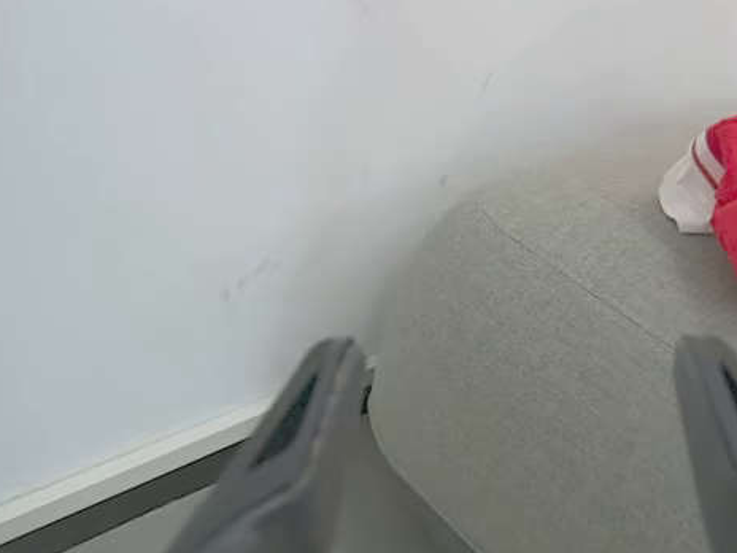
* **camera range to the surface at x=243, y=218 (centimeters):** 60
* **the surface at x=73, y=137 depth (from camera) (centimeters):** 49
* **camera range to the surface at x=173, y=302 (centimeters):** 60
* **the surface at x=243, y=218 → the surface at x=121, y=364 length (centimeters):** 14
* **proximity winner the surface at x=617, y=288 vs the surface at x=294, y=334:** surface at x=617, y=288
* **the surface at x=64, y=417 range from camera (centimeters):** 60
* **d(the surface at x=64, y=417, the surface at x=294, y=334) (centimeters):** 19
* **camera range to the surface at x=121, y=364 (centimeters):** 61
